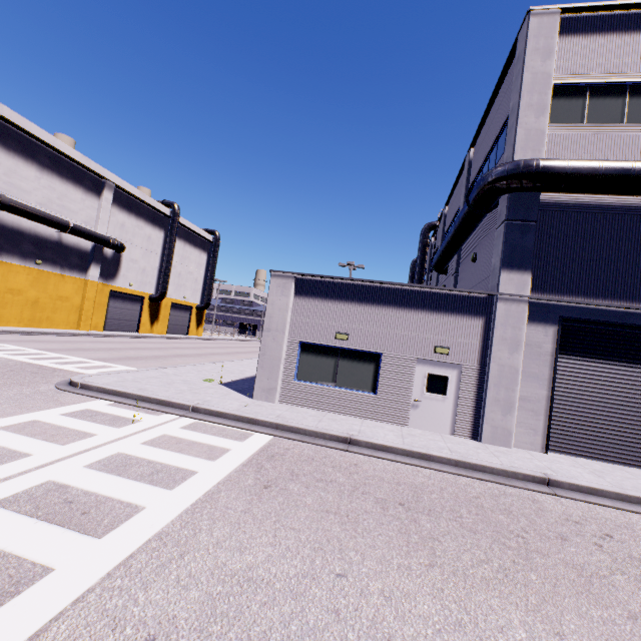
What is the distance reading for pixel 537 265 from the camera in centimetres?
1068

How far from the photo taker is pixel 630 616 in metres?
4.08

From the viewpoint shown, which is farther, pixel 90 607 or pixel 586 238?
pixel 586 238

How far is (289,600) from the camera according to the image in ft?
11.8

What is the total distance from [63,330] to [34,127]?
16.4 m

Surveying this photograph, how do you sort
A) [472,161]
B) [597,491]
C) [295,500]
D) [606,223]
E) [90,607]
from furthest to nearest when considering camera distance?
[472,161] > [606,223] > [597,491] > [295,500] > [90,607]

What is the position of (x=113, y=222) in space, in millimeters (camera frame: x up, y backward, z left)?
(10188, -33438, 21578)

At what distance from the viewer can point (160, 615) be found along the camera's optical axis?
10.5ft

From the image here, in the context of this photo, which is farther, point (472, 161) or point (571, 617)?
point (472, 161)

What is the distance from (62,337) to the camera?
25.9 m

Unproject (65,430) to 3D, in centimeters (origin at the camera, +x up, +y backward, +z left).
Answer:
(-254, -743, 591)

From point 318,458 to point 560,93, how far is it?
47.0ft

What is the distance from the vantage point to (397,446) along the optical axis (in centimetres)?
877

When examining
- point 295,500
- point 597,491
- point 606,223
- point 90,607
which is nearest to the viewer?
point 90,607

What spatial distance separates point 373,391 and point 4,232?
99.3ft

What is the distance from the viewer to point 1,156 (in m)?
23.5

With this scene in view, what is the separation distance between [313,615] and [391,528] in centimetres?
224

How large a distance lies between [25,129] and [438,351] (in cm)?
3313

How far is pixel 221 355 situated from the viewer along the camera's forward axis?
29297 mm

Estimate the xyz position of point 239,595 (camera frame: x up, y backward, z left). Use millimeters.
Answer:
(-3059, -3566, 897)

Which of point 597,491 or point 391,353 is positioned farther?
point 391,353

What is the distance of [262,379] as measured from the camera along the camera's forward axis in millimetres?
12047

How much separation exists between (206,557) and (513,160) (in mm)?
13458
